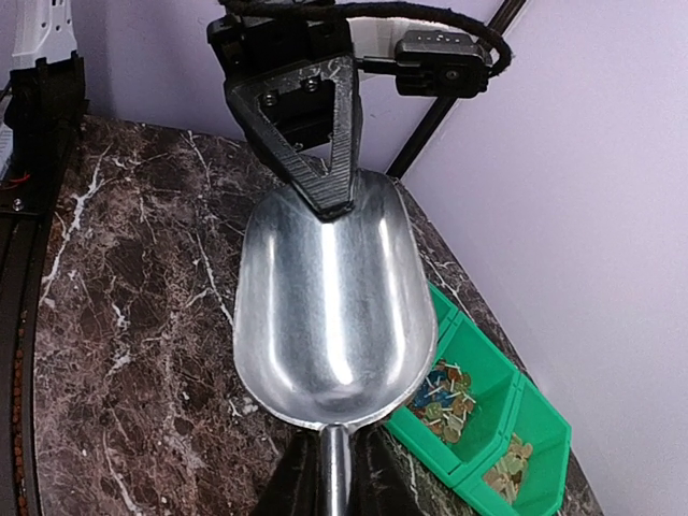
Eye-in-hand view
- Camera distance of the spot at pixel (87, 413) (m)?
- approximately 0.23 metres
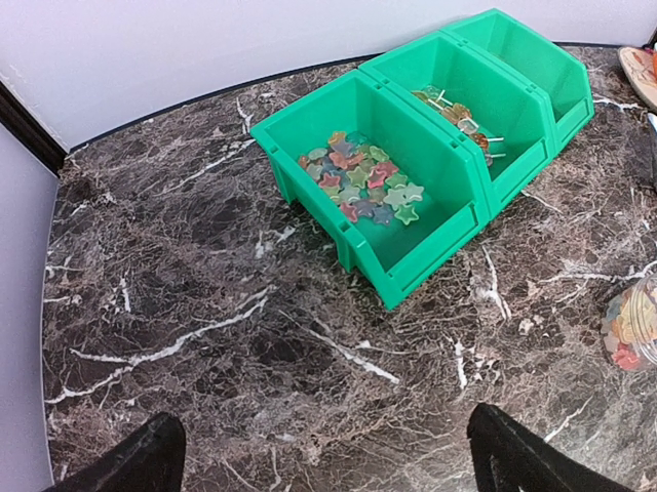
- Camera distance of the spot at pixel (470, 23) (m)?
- approximately 0.33 metres
